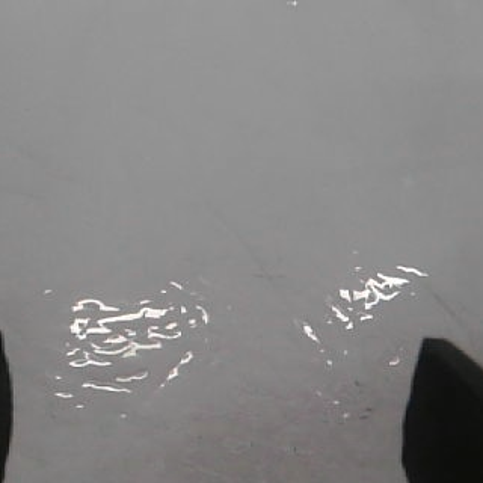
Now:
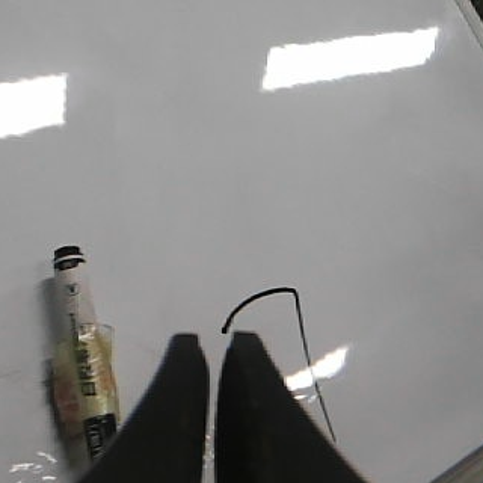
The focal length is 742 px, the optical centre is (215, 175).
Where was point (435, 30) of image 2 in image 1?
out of view
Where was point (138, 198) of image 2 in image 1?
[470, 100]
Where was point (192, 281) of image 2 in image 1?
out of view
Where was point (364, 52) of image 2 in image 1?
out of view
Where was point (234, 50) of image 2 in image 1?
out of view
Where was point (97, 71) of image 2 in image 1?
out of view
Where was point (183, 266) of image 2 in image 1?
out of view
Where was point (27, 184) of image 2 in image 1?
[346, 47]
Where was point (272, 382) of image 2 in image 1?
on the gripper
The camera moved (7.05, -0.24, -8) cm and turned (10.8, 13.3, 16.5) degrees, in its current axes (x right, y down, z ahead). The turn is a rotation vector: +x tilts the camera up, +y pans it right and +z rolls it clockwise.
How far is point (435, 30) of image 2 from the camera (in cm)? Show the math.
Same point in image 1: out of view, so can't triangulate
Depth: about 63.0 cm
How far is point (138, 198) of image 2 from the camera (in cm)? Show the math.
Same point in image 1: (470, 100)
Lens distortion: small
Without the rotation = (470, 100) rotated by (-10.8, -13.3, -16.5) degrees = (279, 198)
Shift in x = 279 - 138 = 141 px
Pixels from centre = 279 - 215 = 64 px
Depth = (focal length * move right - pixels from centre * move ahead) / shift = (742 * 7.05 - 64 * (-8)) / 141 = (5231.1 - (-512)) / 141 = 5743.1 / 141 = 40.7 cm
